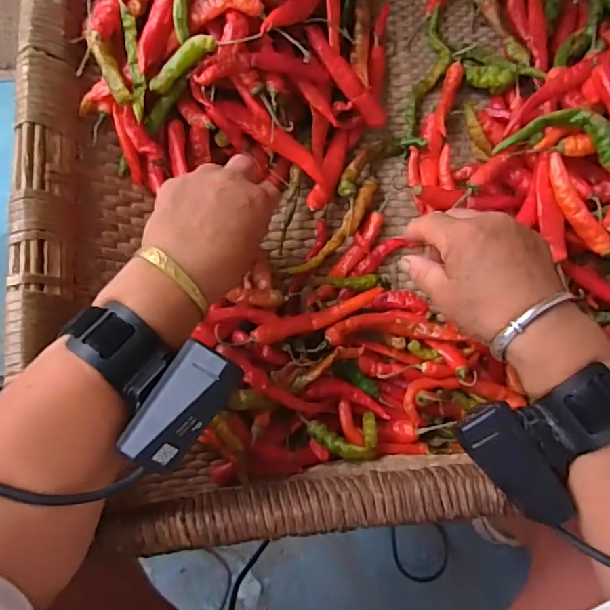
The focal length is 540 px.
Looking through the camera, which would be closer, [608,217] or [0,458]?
[0,458]

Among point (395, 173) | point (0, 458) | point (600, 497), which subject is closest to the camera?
point (0, 458)

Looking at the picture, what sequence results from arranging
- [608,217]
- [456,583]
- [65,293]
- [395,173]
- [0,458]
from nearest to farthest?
[0,458] → [65,293] → [608,217] → [395,173] → [456,583]

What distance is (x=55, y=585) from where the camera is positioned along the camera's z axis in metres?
0.286

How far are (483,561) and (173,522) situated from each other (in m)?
0.557

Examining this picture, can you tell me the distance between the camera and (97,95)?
0.420 meters

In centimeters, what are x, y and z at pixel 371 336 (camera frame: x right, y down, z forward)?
(5.4, 2.6, 44.1)

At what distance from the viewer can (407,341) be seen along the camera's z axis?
0.427m

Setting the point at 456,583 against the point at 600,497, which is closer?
the point at 600,497

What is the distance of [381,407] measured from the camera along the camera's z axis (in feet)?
1.353

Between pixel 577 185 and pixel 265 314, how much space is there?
0.265 metres

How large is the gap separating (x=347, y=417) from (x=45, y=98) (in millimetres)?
325

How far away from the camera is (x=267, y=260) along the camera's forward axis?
44.7cm

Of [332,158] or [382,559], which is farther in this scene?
[382,559]

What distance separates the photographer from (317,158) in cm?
45.2

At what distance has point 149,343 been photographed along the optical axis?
298mm

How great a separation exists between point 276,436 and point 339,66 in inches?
11.59

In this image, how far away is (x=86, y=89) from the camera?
42.4 cm

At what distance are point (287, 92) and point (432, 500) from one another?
12.59 inches

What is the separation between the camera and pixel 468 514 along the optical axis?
1.065ft

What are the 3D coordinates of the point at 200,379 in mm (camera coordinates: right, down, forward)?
(-54, 39, 282)

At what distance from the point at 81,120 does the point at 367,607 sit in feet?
2.159

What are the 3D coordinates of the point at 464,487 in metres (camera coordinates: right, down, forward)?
(0.096, 0.110, 0.327)
